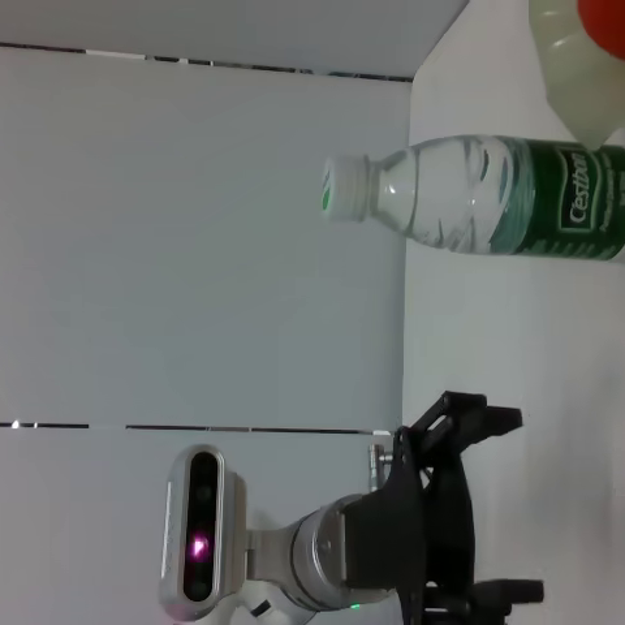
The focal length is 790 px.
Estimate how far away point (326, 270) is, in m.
0.89
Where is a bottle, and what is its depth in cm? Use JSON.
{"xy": [474, 194], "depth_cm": 37.9}
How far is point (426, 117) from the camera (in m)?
0.84
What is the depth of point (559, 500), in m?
0.51
